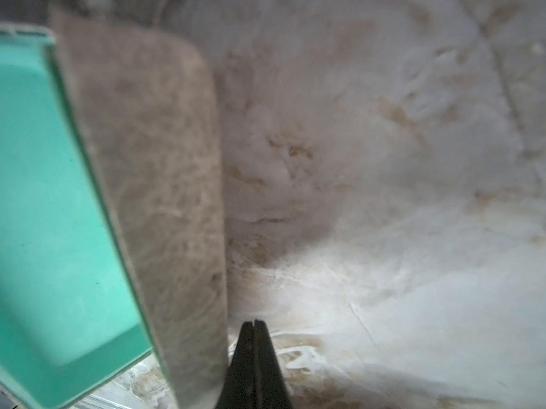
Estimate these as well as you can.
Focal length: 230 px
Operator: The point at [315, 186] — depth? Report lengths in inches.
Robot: 3.4 inches
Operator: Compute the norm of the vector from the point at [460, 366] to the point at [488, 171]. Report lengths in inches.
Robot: 3.8 inches
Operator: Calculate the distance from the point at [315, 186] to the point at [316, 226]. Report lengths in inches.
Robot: 0.7 inches
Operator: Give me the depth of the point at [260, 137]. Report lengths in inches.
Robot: 3.2 inches
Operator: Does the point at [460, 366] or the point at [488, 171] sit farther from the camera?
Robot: the point at [460, 366]
